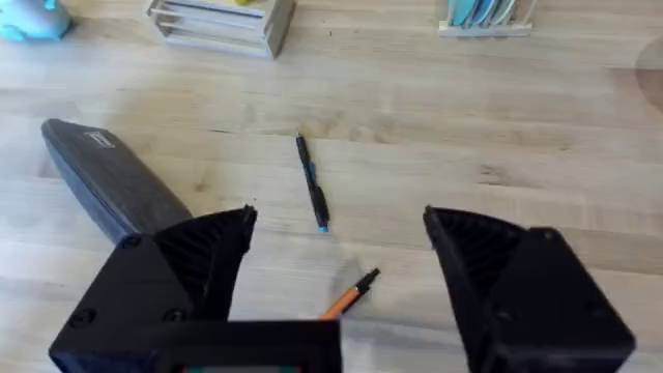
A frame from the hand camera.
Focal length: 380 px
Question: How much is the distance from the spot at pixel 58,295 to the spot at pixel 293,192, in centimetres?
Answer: About 32.9 cm.

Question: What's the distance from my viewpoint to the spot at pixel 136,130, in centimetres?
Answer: The depth is 55.0 cm.

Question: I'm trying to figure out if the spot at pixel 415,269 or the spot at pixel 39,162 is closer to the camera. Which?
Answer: The nearer one is the spot at pixel 415,269.

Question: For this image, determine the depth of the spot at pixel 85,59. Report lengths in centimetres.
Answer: The spot at pixel 85,59 sits about 59.5 cm away.

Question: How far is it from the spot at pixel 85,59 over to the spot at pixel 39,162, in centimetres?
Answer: It comes to 17.4 cm.

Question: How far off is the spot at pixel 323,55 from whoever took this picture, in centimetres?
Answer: Its depth is about 56.6 cm.

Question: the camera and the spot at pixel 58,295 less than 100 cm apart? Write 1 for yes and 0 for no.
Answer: 1

